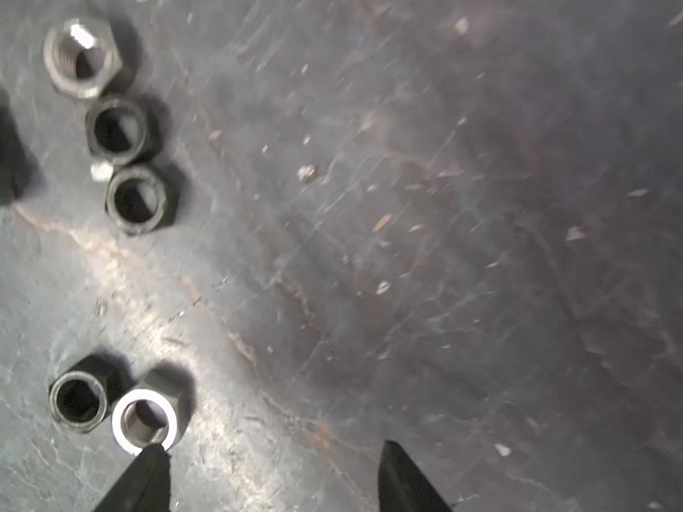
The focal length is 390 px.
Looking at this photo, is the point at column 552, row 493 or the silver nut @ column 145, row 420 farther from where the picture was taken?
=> The point at column 552, row 493.
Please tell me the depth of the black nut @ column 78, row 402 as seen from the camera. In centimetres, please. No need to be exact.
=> Approx. 13 cm.
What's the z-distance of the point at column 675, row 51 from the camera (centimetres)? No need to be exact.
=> Approx. 15 cm.
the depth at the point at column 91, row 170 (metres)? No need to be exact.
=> Approx. 0.12 m.
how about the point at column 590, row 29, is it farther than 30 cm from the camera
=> No.
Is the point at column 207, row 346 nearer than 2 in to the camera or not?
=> No.
